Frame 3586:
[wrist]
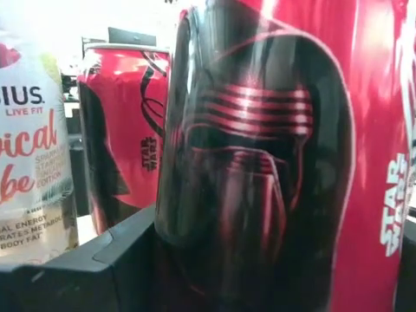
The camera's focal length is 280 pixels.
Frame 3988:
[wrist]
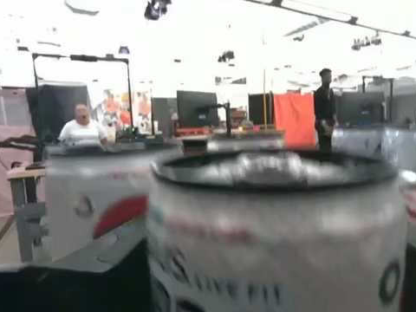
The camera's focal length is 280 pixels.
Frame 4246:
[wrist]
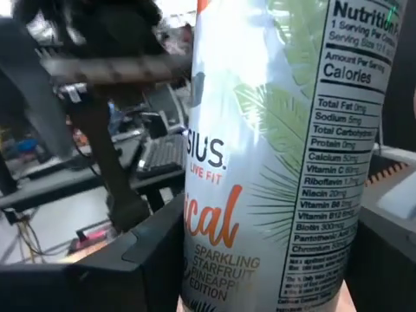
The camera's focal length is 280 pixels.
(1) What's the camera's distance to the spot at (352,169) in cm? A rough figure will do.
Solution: 7
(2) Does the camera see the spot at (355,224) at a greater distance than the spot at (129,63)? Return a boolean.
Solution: false
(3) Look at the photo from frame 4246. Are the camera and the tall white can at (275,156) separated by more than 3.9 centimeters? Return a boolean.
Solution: true
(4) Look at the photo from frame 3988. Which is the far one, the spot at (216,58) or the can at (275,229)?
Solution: spot at (216,58)
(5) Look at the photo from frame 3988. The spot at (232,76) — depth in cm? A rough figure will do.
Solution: 487
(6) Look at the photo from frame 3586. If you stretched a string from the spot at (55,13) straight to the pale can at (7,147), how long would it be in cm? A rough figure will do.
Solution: 6
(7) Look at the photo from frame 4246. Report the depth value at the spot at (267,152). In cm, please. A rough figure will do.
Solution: 6
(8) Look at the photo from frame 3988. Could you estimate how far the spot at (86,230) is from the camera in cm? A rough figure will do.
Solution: 10
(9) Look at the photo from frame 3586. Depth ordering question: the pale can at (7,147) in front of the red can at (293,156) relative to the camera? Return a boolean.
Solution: false
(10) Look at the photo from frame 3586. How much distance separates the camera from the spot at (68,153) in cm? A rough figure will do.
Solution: 15
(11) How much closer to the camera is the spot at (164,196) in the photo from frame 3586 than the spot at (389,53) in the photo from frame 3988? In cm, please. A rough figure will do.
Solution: 407
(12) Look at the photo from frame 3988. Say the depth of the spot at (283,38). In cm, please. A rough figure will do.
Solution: 460
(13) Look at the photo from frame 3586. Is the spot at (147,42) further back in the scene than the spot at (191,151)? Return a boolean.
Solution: true
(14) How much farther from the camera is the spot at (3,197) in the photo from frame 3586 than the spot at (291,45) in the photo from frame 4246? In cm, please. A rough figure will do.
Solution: 6
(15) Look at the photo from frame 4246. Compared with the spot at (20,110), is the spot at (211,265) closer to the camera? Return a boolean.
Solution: true
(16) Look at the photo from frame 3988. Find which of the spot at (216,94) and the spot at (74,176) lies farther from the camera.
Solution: spot at (216,94)
